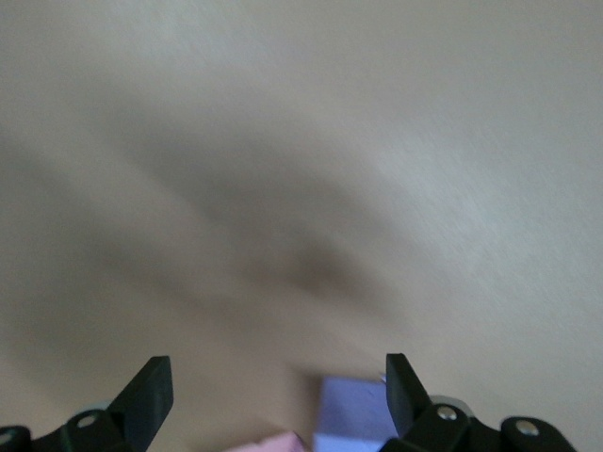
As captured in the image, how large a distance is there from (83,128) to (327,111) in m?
0.171

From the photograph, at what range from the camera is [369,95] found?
217mm

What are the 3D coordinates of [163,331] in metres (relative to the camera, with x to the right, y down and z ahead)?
(-0.100, 0.074, 0.258)

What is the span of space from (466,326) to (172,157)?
217 mm

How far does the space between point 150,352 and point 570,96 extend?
1.022ft

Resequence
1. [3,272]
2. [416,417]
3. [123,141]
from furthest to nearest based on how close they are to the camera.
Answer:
1. [3,272]
2. [123,141]
3. [416,417]

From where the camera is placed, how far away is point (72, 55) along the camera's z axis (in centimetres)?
24.8

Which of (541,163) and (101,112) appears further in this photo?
(101,112)

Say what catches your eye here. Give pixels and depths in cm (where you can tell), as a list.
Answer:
- pink block [272, 443]
- purple block [352, 411]: 20.5 cm

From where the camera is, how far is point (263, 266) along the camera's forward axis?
0.240 metres

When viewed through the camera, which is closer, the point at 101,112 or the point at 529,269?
the point at 529,269

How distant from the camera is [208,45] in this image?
0.231m

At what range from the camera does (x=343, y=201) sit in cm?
22.7

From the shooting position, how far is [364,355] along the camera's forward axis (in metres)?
0.235

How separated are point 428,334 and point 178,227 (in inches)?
6.97

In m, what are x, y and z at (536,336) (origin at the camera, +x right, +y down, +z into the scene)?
(0.139, 0.065, 0.216)

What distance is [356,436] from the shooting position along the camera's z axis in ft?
0.603

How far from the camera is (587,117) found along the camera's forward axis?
19.9 centimetres
